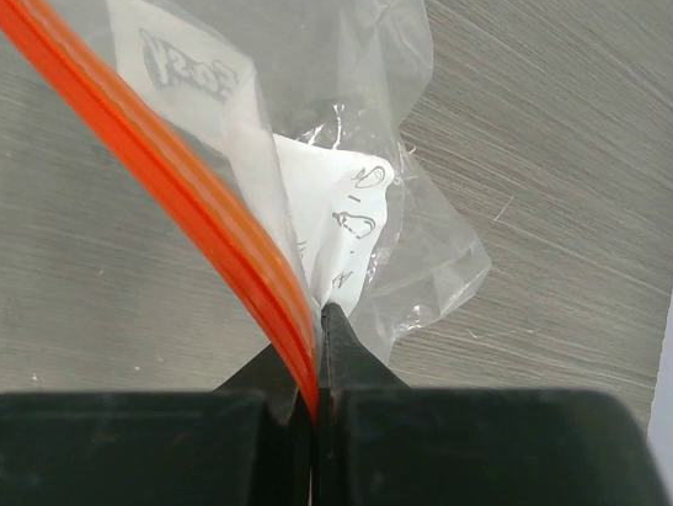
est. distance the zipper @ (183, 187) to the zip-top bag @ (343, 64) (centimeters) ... 23.8
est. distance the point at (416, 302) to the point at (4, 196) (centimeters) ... 23.2
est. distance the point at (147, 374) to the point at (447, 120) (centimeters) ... 24.6
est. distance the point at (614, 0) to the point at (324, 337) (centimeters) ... 45.5
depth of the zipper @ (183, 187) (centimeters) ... 7.6
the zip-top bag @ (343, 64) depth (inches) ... 11.4
